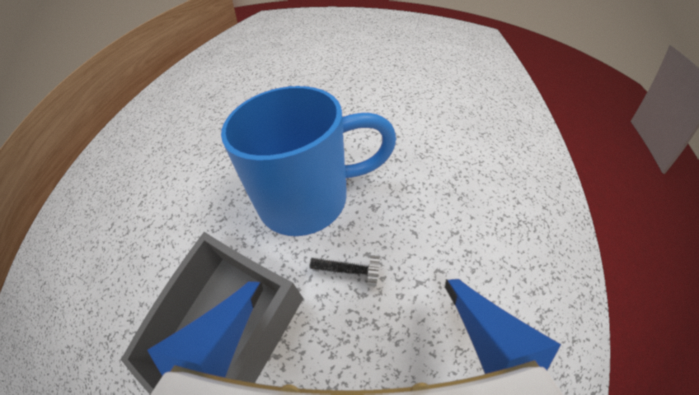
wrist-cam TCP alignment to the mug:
left 2.6 cm, up 5.3 cm
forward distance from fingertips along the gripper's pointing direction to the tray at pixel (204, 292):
2.0 cm
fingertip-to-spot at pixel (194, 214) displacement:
left 13.1 cm, up 1.4 cm, forward 7.3 cm
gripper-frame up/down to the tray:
down 2.5 cm
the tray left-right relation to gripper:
left
